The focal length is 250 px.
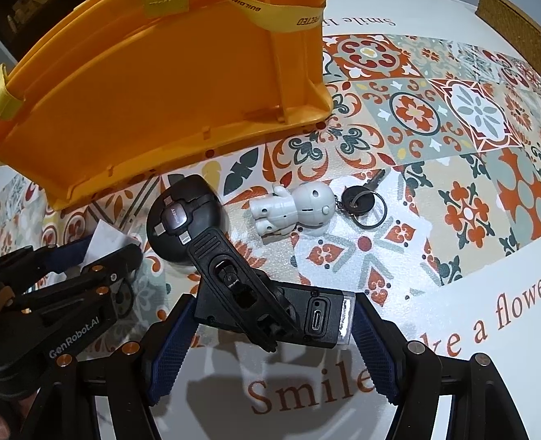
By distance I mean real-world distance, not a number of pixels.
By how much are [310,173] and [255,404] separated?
0.16m

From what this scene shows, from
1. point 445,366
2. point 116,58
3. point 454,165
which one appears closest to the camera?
point 445,366

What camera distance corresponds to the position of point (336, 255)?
0.15 m

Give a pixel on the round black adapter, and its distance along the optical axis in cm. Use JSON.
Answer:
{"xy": [182, 225], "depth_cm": 14.5}

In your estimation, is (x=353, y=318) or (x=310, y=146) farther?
(x=310, y=146)

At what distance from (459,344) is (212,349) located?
0.17 m

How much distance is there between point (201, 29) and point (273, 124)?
9.0 cm

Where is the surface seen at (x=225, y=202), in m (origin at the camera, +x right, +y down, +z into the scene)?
(-0.032, -0.012, 0.177)

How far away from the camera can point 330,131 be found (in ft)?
0.61

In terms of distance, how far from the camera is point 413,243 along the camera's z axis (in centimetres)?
14.7

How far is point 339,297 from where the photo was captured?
94mm

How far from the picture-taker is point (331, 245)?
6.12 inches

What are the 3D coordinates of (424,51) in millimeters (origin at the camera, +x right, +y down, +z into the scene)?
(193, -217, 219)

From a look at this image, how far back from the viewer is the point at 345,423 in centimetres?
11.4

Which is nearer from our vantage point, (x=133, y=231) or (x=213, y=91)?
(x=213, y=91)

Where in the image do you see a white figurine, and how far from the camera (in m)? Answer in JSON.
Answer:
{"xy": [298, 206], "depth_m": 0.144}

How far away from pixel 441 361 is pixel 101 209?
260mm

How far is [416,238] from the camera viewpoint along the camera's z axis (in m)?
0.15

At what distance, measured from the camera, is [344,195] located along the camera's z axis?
6.39 inches
